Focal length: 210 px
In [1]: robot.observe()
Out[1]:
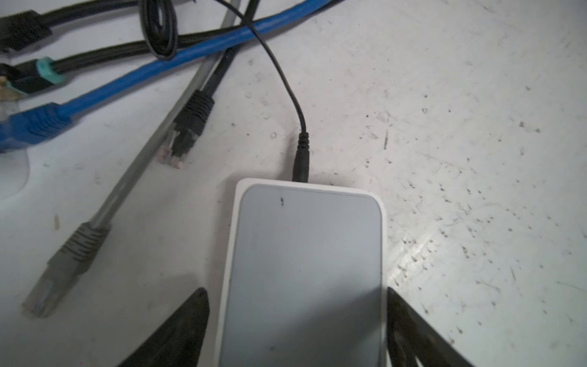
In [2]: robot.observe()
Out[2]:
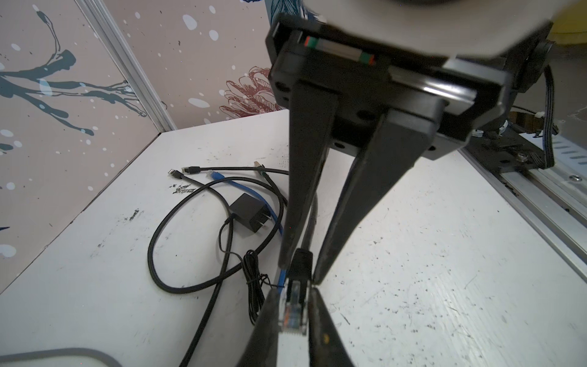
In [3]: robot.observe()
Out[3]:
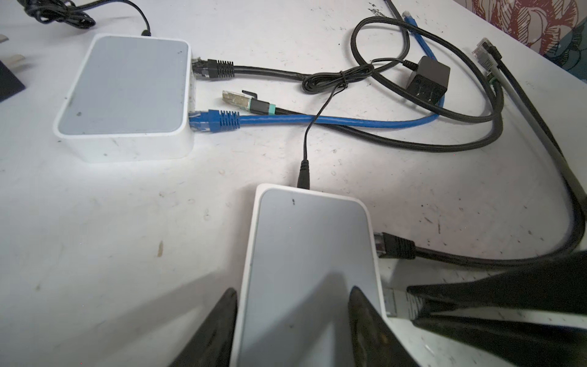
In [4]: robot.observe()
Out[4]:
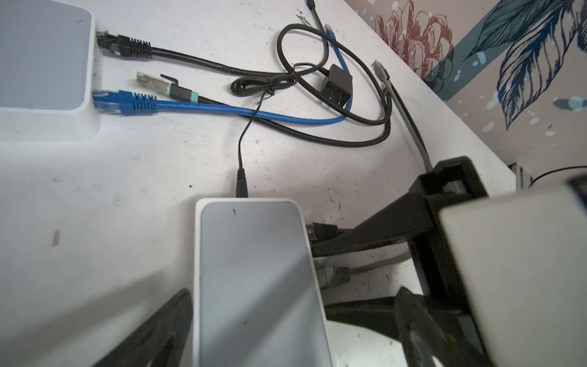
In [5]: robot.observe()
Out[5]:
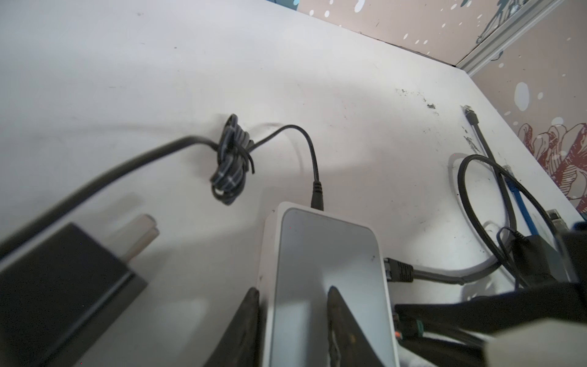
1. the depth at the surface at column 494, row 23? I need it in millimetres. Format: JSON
{"answer_mm": 507}
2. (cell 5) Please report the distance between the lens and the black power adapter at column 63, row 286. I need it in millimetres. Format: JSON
{"answer_mm": 56}
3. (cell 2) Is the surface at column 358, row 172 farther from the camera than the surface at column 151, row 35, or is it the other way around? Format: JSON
{"answer": "surface at column 151, row 35"}
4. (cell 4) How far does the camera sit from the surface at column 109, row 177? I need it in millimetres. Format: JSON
{"answer_mm": 127}
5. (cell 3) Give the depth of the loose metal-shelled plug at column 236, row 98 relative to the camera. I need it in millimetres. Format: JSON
{"answer_mm": 164}
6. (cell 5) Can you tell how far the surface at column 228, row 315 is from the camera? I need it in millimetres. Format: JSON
{"answer_mm": 97}
